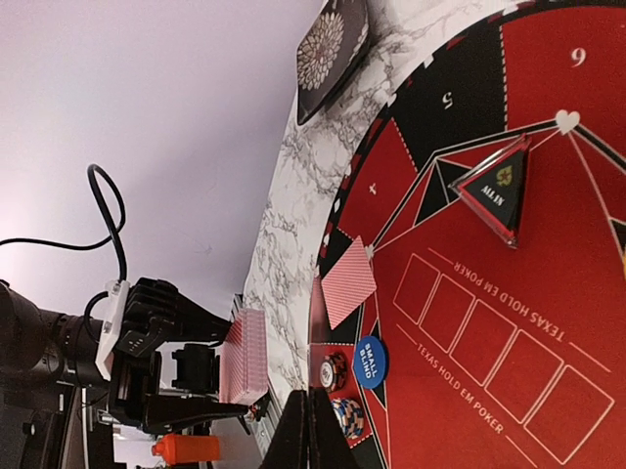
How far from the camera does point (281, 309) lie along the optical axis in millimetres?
499

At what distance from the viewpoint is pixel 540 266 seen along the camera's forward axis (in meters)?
0.158

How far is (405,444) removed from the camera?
0.222 meters

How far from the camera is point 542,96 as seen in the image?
0.533 ft

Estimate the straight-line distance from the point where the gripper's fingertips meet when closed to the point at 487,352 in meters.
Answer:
0.143

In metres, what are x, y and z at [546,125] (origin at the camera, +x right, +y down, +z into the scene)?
(0.145, -0.064, 0.160)

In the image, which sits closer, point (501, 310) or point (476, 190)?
point (501, 310)

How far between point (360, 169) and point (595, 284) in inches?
10.23

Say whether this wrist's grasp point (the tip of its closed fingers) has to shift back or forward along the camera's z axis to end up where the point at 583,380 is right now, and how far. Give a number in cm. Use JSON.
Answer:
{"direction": "forward", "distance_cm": 2.5}

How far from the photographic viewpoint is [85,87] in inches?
19.89

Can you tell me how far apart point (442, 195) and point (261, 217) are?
52.2 cm

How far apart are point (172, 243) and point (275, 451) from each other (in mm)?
686

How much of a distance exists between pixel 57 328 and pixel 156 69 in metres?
0.514

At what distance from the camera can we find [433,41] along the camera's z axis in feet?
0.865

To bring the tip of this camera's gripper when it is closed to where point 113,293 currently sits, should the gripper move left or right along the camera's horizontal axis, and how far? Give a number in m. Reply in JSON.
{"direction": "left", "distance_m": 0.113}

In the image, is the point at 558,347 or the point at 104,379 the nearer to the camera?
the point at 558,347

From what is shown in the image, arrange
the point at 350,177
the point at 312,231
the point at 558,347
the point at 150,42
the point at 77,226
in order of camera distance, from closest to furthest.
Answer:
the point at 558,347 < the point at 350,177 < the point at 312,231 < the point at 150,42 < the point at 77,226

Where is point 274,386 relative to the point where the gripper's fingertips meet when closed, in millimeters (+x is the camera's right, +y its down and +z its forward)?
(-48, 184, 384)

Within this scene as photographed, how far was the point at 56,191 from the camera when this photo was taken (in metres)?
0.560

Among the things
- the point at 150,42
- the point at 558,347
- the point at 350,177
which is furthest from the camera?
the point at 150,42

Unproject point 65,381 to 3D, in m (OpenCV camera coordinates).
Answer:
(-0.186, 0.116, 0.198)

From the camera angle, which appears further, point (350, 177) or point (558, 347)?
point (350, 177)

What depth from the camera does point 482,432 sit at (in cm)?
16.5

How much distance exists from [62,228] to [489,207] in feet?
2.475

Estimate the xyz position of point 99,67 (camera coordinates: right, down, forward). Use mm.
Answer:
(-386, -308, 501)

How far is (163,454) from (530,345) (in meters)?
0.901

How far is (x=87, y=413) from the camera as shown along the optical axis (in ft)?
2.577
